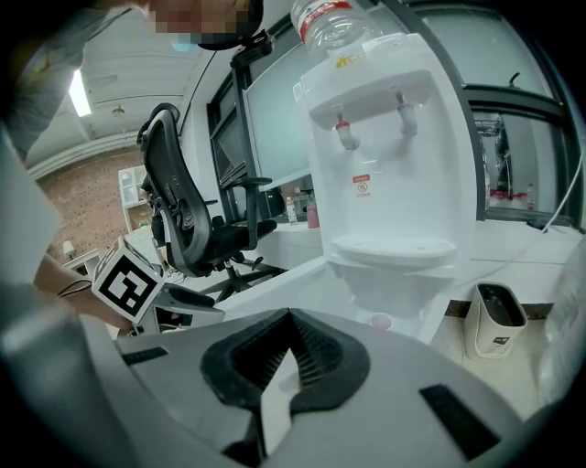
Where along the depth axis is the point at x=356, y=317, counting from the camera?
~42.7 centimetres

Give the depth of the point at x=347, y=261 relative to the camera.
~28.5 centimetres

I need to know if the point at x=325, y=257 is closer than 60 centimetres to the camera.
yes

